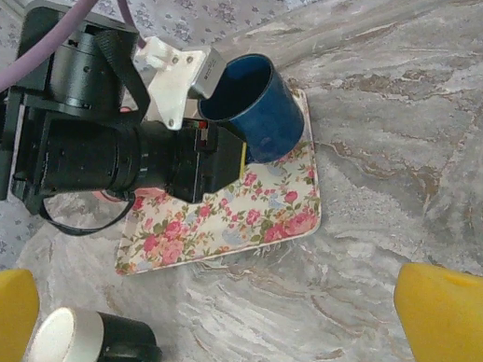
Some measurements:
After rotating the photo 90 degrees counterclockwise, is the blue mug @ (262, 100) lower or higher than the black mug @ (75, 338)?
Higher.
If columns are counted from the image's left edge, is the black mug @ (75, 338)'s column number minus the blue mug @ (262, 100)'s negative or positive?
Negative.
